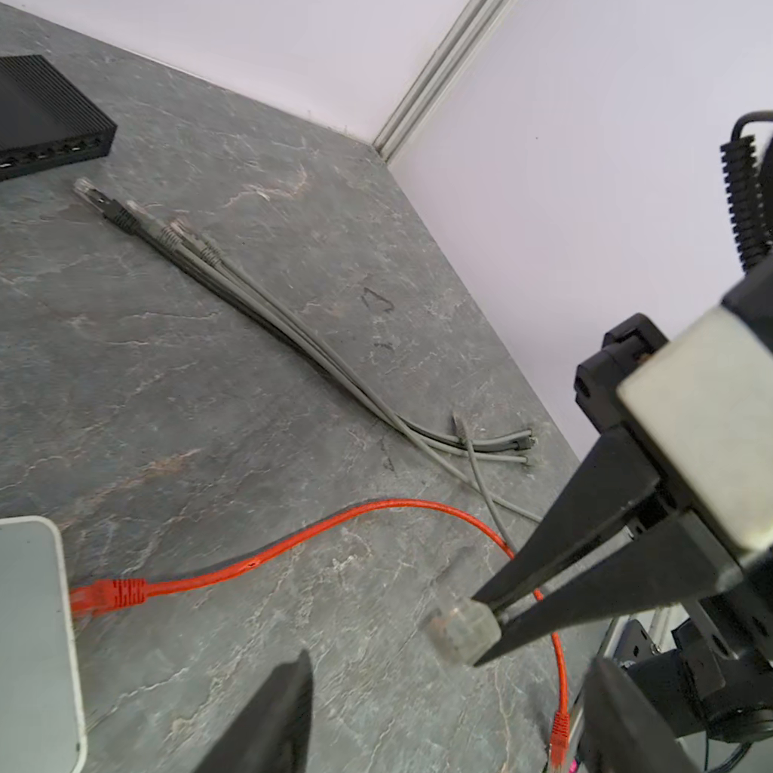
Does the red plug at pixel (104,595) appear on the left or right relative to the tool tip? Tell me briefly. I'm going with left.
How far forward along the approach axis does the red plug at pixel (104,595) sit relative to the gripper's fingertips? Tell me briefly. About 4.4 in along the axis.
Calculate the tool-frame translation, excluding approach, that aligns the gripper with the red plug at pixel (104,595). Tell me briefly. You'd move 5.9 in left and 3.6 in down.
